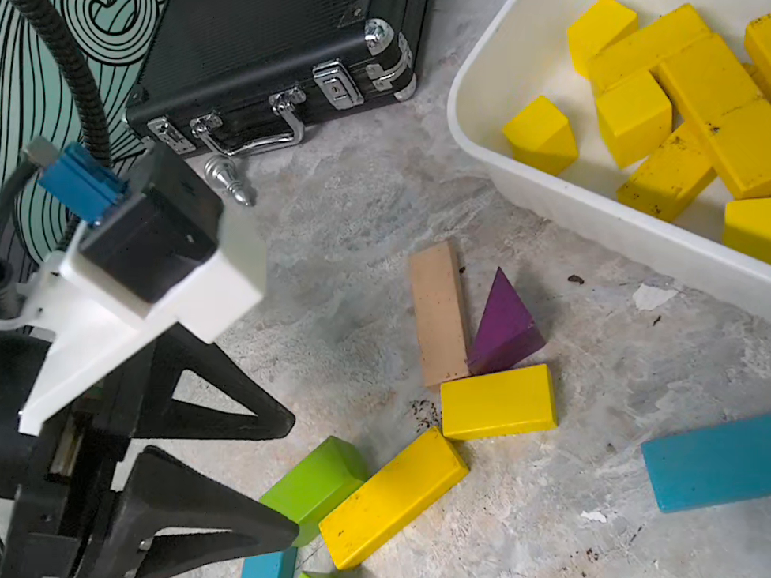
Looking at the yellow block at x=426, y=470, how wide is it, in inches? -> Best guess: 1.2in.
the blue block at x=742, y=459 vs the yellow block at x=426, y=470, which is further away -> Probably the yellow block.
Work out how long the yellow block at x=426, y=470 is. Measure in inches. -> Roughly 3.6in at its longest.
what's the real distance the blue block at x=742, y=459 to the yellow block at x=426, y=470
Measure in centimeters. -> They're about 14.5cm apart.
